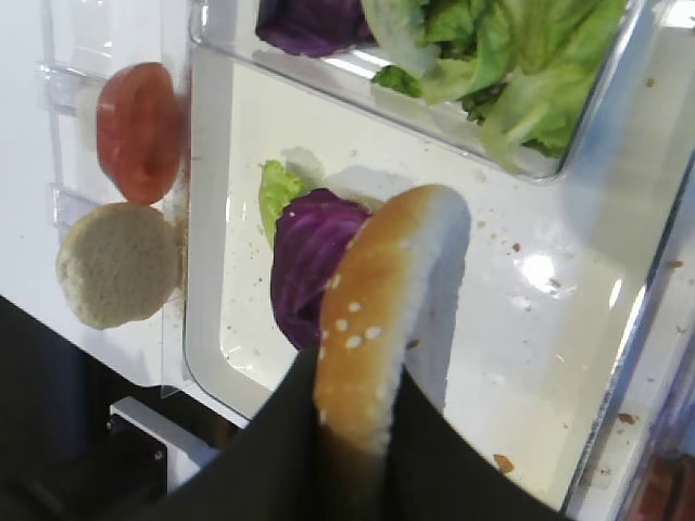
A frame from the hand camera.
Of the surface at column 519, row 101 and the surface at column 137, row 23, the camera is closer to the surface at column 519, row 101.
The straight-line distance between the surface at column 227, row 38 and the surface at column 675, row 327 is 27.3 centimetres.
As far as I can tell, the surface at column 227, row 38 is 31.1 centimetres from the camera.
Between the surface at column 675, row 327 and the surface at column 110, row 381, the one closer to the camera is the surface at column 675, row 327.
Compared with the surface at column 276, row 495, the surface at column 280, row 275 is farther from the lens by 20.9 centimetres.
